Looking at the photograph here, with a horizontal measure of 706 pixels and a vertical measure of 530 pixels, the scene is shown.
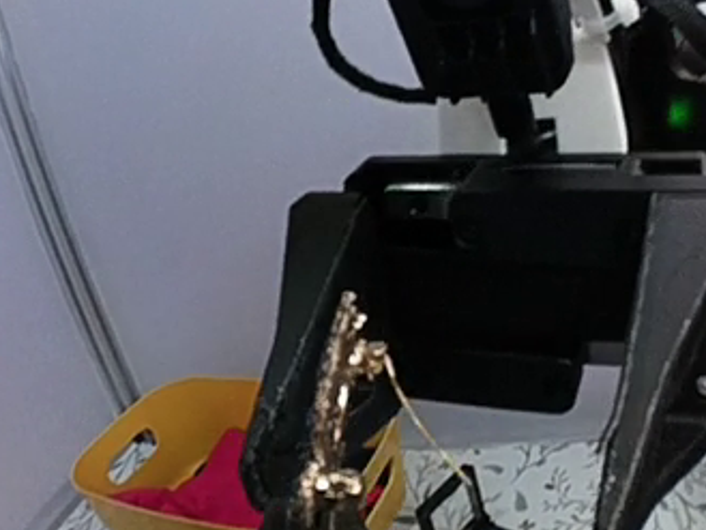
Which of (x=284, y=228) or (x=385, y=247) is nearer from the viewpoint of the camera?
(x=385, y=247)

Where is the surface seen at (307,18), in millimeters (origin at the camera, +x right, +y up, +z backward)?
(-43, 238, -678)

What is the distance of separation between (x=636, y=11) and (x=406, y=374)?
142mm

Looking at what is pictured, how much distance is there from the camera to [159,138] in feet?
2.590

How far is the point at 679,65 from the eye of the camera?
0.248 m

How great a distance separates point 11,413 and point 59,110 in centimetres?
36.8

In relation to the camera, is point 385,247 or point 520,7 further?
point 385,247

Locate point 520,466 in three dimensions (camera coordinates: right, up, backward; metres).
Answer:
(0.169, -0.206, -0.713)

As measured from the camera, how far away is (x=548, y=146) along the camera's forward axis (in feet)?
0.663

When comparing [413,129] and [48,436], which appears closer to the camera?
[413,129]

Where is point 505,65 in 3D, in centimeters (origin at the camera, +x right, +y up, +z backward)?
(3.5, 4.4, -15.8)

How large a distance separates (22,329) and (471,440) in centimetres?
53.6

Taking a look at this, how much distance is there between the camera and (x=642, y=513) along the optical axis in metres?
0.126

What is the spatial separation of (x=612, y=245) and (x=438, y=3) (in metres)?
0.069

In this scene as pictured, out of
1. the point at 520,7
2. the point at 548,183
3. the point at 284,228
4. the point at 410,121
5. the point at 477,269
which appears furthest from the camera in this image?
the point at 284,228

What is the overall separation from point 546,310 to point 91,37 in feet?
2.349

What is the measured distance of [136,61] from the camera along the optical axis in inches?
29.73

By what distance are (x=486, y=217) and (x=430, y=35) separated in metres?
0.047

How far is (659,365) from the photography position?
129 millimetres

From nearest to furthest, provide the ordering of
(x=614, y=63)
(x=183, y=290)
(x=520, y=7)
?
(x=520, y=7) → (x=614, y=63) → (x=183, y=290)

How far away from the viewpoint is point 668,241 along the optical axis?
146 millimetres

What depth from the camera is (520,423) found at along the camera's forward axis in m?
0.752

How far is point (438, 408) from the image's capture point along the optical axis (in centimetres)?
78.9
